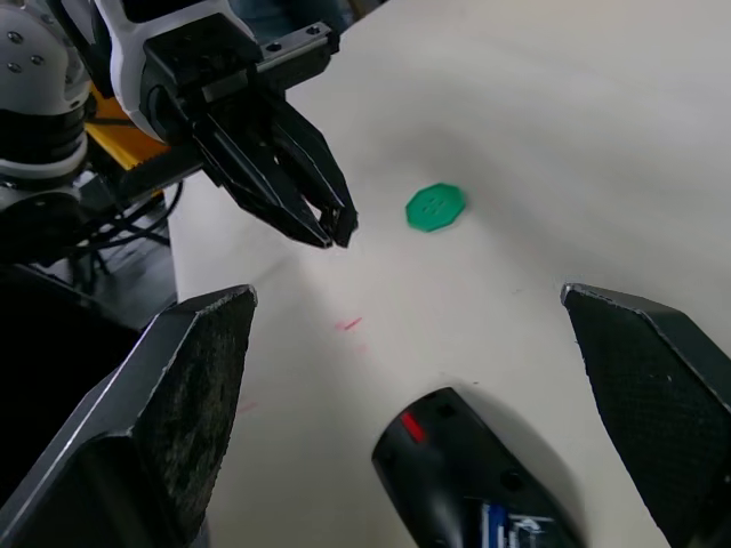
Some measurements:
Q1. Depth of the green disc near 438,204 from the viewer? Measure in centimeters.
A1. Depth: 33.6 centimeters.

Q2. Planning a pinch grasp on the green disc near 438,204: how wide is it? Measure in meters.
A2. Somewhere near 0.046 meters.

